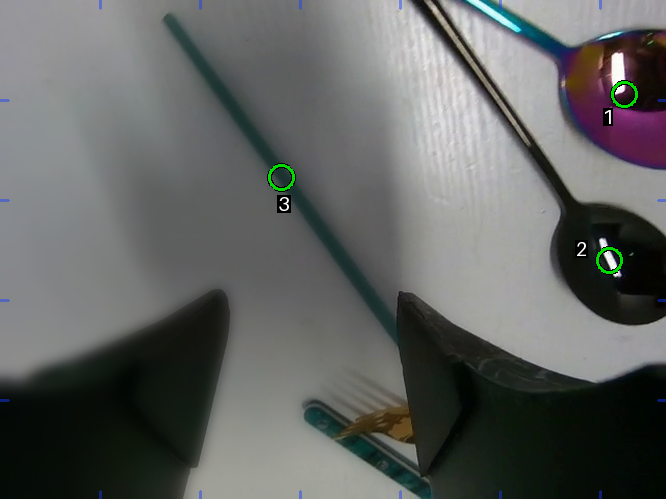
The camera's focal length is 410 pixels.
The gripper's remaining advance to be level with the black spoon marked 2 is 1.8 centimeters.
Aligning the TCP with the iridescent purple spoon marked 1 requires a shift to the right.
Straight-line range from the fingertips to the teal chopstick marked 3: 5.2 centimeters.
